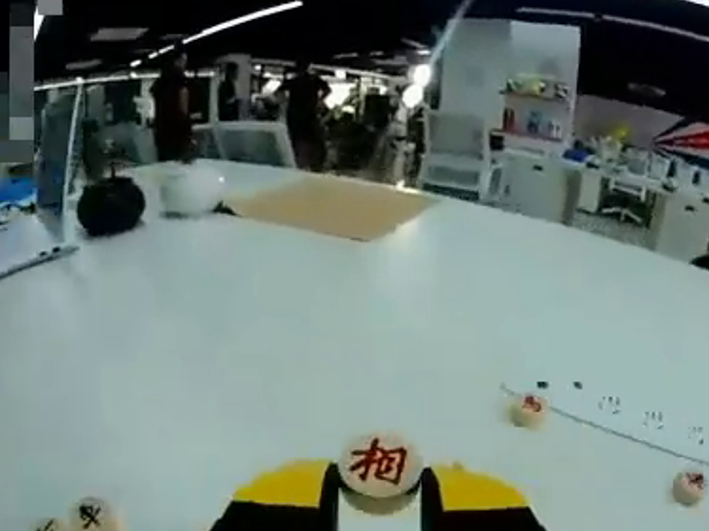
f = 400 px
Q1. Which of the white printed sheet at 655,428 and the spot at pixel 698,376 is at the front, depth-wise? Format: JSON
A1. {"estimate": "white printed sheet at 655,428"}

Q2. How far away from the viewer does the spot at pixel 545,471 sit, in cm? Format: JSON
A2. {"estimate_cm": 21.1}

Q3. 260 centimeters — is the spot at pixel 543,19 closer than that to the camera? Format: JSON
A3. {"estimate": false}

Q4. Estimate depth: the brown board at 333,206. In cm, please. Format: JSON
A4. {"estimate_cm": 81.8}

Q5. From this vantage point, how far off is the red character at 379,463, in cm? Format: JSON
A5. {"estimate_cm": 11.1}

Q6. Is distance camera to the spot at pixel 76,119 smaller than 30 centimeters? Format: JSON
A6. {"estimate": false}

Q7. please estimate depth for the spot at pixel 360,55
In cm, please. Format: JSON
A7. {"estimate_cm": 466.8}

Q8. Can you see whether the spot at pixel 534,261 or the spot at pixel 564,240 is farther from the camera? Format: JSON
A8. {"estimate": "spot at pixel 564,240"}

